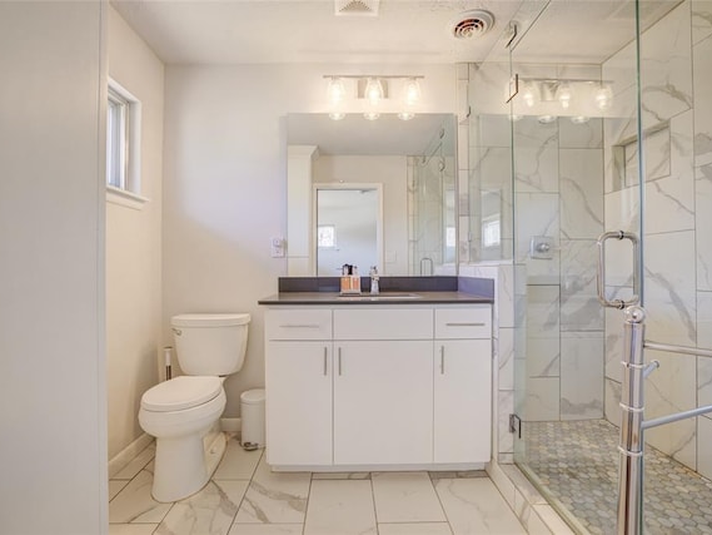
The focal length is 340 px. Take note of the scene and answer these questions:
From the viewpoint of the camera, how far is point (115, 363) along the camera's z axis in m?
1.71

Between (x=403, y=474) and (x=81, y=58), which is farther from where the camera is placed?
(x=403, y=474)

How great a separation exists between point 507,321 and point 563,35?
1.54m

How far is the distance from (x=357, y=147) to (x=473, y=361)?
1.46 metres

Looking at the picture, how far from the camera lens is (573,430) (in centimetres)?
171

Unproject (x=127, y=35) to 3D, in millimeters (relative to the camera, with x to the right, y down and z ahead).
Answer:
(-1241, -1254, 1802)

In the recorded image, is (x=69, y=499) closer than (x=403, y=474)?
Yes

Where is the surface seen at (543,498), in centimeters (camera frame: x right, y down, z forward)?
(78, 95, 141)

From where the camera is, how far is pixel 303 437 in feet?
5.34

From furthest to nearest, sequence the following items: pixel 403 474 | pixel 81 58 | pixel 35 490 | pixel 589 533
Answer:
pixel 403 474 → pixel 589 533 → pixel 81 58 → pixel 35 490

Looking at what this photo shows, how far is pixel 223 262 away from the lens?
217 centimetres

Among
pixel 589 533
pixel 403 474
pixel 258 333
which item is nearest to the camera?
pixel 589 533

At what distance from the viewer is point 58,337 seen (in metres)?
0.55

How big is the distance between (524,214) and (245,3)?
179 centimetres

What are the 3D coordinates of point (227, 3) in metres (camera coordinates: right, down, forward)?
(-0.65, -1.32, 1.68)

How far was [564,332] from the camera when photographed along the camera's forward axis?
5.87ft

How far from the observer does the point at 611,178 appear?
1805mm

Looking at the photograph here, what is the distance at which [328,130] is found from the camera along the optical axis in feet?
7.14

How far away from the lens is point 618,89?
5.83 ft

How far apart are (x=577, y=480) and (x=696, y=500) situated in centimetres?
42

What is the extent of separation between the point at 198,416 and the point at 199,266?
3.30 ft

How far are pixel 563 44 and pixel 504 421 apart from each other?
2006 mm

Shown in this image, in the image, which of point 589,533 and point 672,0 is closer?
point 589,533
